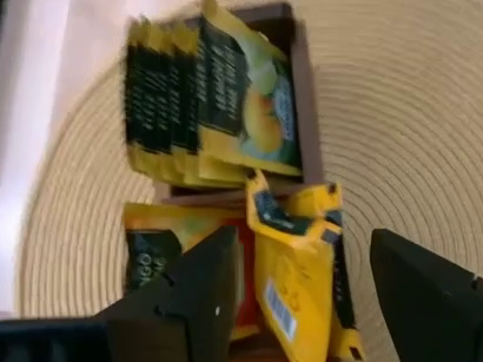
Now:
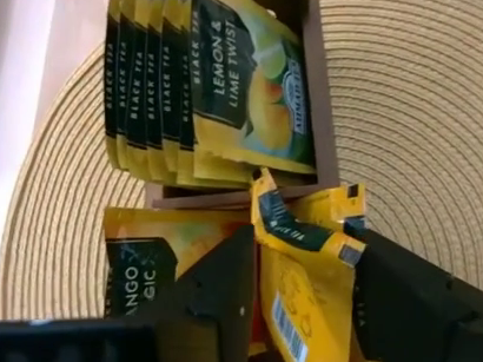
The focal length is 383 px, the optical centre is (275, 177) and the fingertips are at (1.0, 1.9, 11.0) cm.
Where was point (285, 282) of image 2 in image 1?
[277, 266]
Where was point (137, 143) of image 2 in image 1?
[150, 149]
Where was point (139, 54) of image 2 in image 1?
[152, 75]
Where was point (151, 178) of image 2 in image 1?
[162, 178]
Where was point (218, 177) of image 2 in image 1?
[218, 177]
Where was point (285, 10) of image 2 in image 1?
[276, 34]
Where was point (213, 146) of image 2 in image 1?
[215, 152]
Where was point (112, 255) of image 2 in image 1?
[130, 244]
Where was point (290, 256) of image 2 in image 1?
[282, 242]
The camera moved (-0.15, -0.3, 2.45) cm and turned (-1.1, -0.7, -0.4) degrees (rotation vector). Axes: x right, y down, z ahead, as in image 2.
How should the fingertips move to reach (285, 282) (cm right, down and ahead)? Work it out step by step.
In image 1: (277, 266)
Lens distortion: small
Without the rotation = (277, 266) rotated by (1.1, 0.7, 0.4) degrees = (281, 258)
Disparity in y = 258 − 282 = -24 px
Pixels from centre = 258 − 177 = 81 px
Depth = (focal length × move down − pixels from centre × move ahead) / disparity = (383 × (-0.3) − 81 × 2.45) / (-24) = (-114.9 − 198.45) / (-24) = -313.35 / (-24) = 13.1 cm
Right of the camera = (x − centre x) × depth / focal length = (285 − 275) × 13.1 / 383 = 0.3 cm
Down from the camera = (y − centre y) × depth / focal length = (282 − 177) × 13.1 / 383 = 3.6 cm
From the fingertips = (right, down, depth) − fingertips = (0.3, 3.6, 13.1) − (1.0, 1.9, 11.0) = (-0.7, 1.7, 2.1) cm
Would closing now pinch that exact spot? no
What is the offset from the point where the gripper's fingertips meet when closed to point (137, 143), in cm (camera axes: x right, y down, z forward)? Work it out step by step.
In image 1: (150, 149)
Lens distortion: small
Without the rotation = (150, 149) rotated by (1.1, 0.7, 0.4) degrees = (155, 141)
Disparity in x = 155 − 137 = 18 px
Pixels from centre = 155 − 275 = -120 px
Depth = (focal length × move right − pixels from centre × move ahead) / disparity = (383 × (-0.15) − (-120) × 2.45) / 18 = (-57.45 − (-294)) / 18 = 236.55 / 18 = 13.1 cm
Right of the camera = (x − centre x) × depth / focal length = (137 − 275) × 13.1 / 383 = -4.7 cm
Down from the camera = (y − centre y) × depth / focal length = (143 − 177) × 13.1 / 383 = -1.2 cm
From the fingertips = (right, down, depth) − fingertips = (-4.7, -1.2, 13.1) − (1.0, 1.9, 11.0) = (-5.7, -3.1, 2.1) cm
Would closing now pinch that exact spot? no
